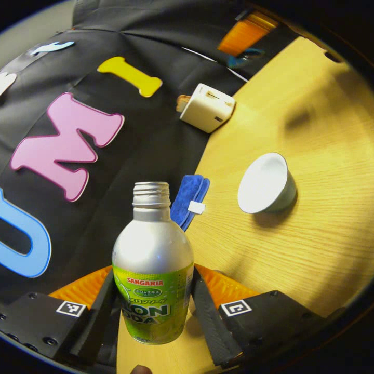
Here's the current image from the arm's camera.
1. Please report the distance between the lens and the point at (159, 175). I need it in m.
0.482 meters.
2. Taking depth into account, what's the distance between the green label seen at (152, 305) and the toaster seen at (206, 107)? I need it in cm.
55.1 centimeters.
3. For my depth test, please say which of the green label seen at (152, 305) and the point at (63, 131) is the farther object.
The point at (63, 131).
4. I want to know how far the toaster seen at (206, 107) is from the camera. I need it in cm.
47.6 centimeters.
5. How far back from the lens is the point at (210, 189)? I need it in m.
0.424 meters.
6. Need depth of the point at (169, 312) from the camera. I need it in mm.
89 millimeters.
